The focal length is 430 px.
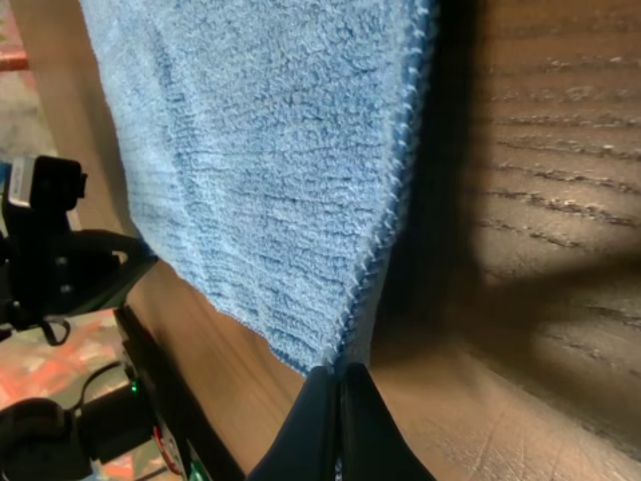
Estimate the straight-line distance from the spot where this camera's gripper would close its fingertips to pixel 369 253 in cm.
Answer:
3.3

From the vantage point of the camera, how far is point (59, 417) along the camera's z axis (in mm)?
414

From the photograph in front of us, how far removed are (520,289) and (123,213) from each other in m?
0.390

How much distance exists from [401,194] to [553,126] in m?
0.032

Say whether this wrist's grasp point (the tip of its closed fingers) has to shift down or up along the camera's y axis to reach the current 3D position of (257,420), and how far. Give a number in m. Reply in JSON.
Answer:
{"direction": "down", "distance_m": 0.067}

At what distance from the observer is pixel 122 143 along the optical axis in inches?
11.30

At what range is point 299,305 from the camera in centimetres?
14.3

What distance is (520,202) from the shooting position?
0.071m

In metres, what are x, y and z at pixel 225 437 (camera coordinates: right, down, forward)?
(-0.073, 0.151, 0.334)

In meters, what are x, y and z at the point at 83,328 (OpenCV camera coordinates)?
(-0.663, 0.245, 1.227)

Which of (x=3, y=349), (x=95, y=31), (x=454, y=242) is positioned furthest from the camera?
(x=3, y=349)

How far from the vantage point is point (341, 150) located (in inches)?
4.04

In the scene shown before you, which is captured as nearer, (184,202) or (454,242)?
(454,242)

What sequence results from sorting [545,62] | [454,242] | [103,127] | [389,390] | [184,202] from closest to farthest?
1. [545,62]
2. [454,242]
3. [389,390]
4. [184,202]
5. [103,127]

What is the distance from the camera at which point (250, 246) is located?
159 mm

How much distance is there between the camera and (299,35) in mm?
103

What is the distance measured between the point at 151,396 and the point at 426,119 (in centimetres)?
43.6

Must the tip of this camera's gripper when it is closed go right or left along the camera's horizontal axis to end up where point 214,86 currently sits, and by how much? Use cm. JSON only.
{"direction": "left", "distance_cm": 3.9}

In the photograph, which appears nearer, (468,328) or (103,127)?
(468,328)

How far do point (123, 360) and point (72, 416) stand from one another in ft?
0.333

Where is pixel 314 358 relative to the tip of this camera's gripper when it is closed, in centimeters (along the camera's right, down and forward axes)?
(-0.4, 0.5, 4.9)

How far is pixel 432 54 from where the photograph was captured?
0.075 metres

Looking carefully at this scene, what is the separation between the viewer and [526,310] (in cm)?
7.6

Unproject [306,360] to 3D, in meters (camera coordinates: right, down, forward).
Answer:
(-0.005, 0.041, 0.149)

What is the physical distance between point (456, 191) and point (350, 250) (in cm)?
3.6

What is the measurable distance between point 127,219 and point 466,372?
1.183 ft

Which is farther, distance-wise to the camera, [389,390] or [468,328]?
[389,390]
